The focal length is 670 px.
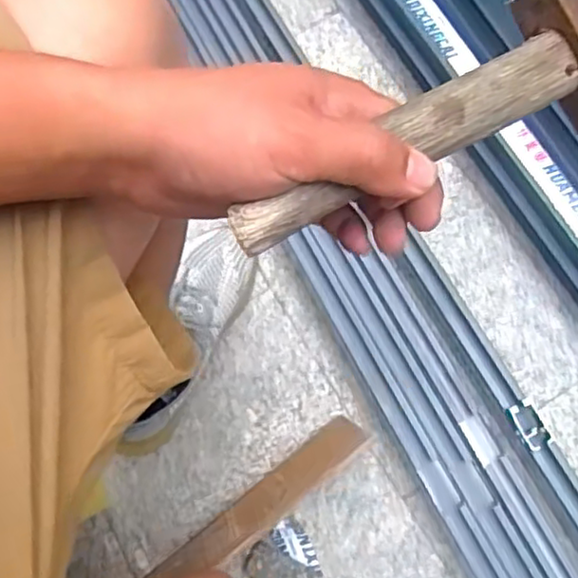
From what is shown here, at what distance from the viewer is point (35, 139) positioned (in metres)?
0.28

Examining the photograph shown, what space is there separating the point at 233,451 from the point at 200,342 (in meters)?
0.15

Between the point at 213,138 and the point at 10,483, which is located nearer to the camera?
the point at 213,138

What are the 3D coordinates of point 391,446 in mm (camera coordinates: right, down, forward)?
(118, 181, 769)

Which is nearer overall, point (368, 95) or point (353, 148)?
point (353, 148)

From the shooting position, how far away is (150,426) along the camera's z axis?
28.55 inches

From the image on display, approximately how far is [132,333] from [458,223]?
57.7 centimetres

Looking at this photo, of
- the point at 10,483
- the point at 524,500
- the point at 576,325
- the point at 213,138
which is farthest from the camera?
the point at 576,325

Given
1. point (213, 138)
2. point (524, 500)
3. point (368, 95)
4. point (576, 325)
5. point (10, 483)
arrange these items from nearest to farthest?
point (213, 138) < point (368, 95) < point (10, 483) < point (524, 500) < point (576, 325)

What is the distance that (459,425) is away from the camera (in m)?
0.74

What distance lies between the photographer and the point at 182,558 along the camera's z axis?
27.47 inches

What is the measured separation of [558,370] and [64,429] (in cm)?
61.8

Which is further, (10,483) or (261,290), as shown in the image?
(261,290)

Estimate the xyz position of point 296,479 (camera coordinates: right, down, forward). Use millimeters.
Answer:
(8, 203, 712)

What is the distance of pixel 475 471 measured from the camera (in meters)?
0.73

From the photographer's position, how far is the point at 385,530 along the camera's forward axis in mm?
761

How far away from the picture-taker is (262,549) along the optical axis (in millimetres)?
738

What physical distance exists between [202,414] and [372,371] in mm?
207

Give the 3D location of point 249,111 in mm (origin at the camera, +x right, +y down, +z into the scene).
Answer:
(-16, -71, 267)

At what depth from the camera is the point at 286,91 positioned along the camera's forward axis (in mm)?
273

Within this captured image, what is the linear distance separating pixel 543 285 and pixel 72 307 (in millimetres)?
636

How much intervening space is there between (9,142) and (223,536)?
519mm

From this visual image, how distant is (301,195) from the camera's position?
0.930ft
